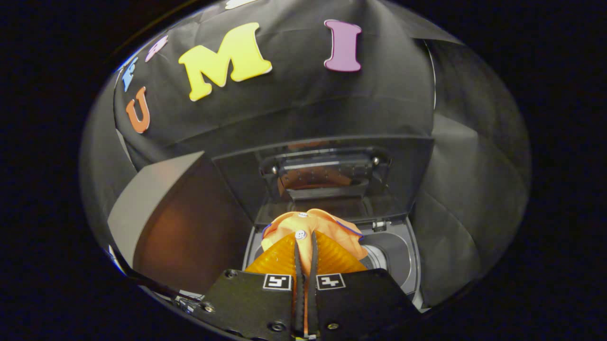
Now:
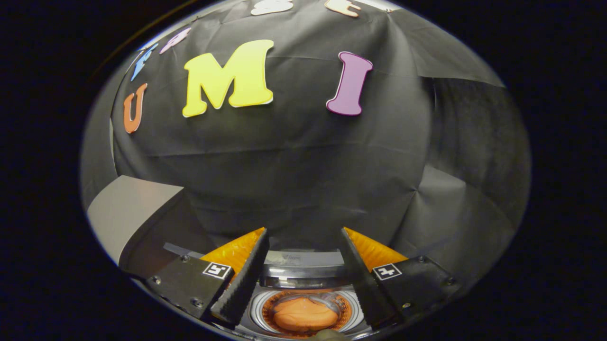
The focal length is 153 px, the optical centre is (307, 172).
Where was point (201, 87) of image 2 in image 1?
[201, 73]
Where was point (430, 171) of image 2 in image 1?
[440, 120]
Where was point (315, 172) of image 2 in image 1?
[327, 128]
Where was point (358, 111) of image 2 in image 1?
[358, 67]
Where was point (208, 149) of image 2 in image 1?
[222, 123]
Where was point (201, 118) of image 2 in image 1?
[208, 98]
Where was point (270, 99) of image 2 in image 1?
[269, 68]
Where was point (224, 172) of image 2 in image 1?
[241, 140]
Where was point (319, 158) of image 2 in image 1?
[329, 114]
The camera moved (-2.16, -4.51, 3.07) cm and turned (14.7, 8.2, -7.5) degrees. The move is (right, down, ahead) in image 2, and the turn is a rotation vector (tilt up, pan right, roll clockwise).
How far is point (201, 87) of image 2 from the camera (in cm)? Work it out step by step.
Match in image 1: (201, 73)
Lens distortion: too large to triangulate
Depth ~ 34.9 cm
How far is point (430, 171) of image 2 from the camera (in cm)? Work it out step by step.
Match in image 1: (440, 120)
Lens distortion: too large to triangulate
Depth ~ 46.7 cm
